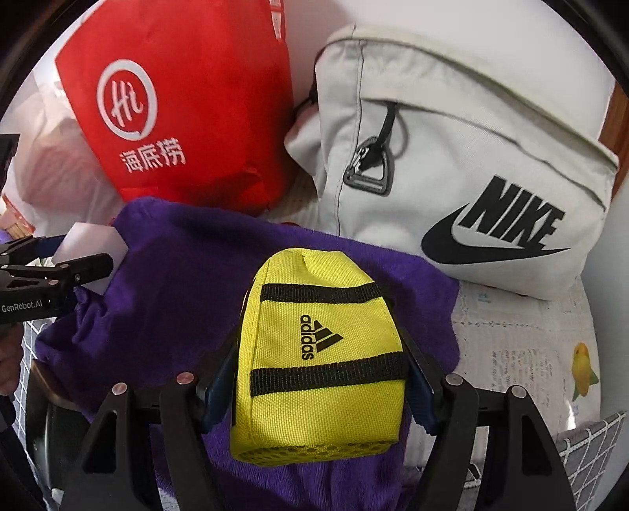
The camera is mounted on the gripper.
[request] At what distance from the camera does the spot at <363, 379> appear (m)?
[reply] Approximately 0.078 meters.
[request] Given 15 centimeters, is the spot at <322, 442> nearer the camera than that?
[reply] Yes.
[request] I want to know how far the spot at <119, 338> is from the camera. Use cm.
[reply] Approximately 15.8 centimeters.
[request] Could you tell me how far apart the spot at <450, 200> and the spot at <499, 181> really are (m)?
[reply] Approximately 0.039 meters.
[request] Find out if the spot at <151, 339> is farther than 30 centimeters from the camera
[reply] No.
